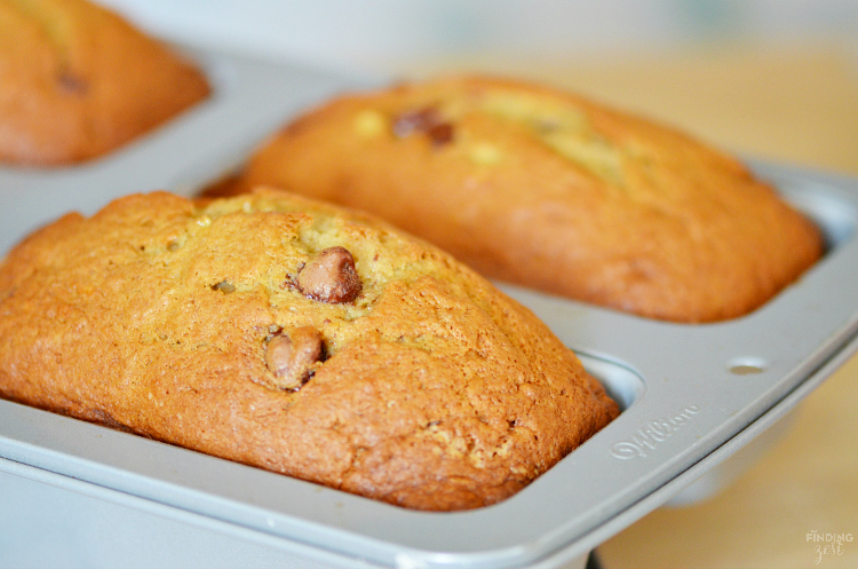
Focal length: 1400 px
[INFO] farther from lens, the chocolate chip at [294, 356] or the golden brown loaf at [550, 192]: the golden brown loaf
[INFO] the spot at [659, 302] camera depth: 9.7 inches
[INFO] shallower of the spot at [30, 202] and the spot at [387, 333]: the spot at [387, 333]
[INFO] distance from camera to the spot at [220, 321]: 8.2 inches
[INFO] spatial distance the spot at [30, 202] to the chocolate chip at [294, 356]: 3.7 inches
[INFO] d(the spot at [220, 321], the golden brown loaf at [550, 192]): 3.1 inches
